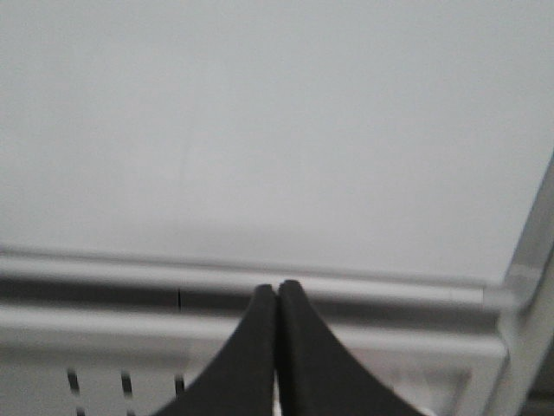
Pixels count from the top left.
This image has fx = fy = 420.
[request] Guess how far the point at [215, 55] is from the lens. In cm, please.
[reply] 20.5 centimeters, roughly.
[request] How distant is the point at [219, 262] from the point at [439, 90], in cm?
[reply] roughly 15.9 centimeters
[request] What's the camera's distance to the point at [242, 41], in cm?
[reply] I'd say 20.1 centimeters.
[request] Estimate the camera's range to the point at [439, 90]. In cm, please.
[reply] Somewhere near 21.4 centimeters.
